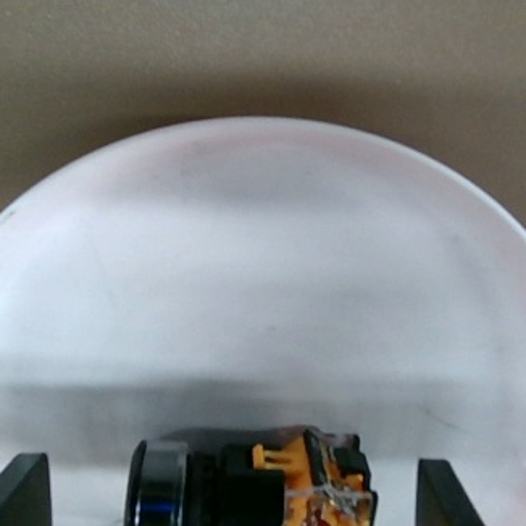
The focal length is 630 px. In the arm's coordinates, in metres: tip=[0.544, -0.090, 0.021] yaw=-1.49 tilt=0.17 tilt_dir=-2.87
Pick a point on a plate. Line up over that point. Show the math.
Plate: pixel (237, 271)
Spot straight below the gripper: (239, 461)
Error right in the image ≈ 0.001 m
Error up in the image ≈ 0.047 m
Image right, in the arm's axes = (cos(yaw), sin(yaw)) = (cos(-1.49), sin(-1.49)) = (0.081, -0.997)
Image up, in the arm's axes = (-sin(yaw), cos(yaw)) = (0.997, 0.081)
Move = error right · image right + error up · image up = 0.001 · (0.081, -0.997) + 0.047 · (0.997, 0.081) = (0.047, 0.003) m
Goal = tip + move = (0.544, -0.090) + (0.047, 0.003) = (0.591, -0.087) m
Length of the move = √(0.047² + 0.003²) = 0.047 m
Already lined up (within 0.02 m)? 0.047 ≥ 0.02, so no
